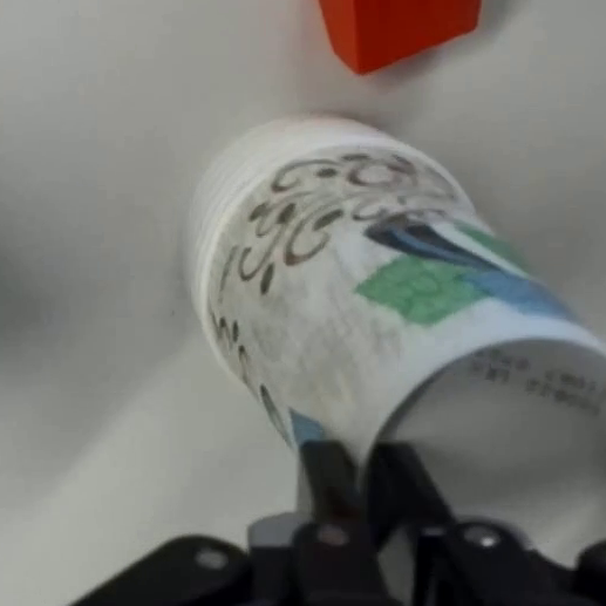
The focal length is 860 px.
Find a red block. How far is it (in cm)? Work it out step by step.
Location: (392, 16)
Opposite edges: (327, 26), (475, 26)
Apparent size = 475 - 327 = 148 px
True size ≈ 4.4 cm
Depth = focal length × true size / apparent size = 860 × 4.4 / 148 = 25.6 cm
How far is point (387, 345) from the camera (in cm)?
17.5
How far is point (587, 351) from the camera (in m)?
0.17
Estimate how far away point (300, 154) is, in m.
0.25
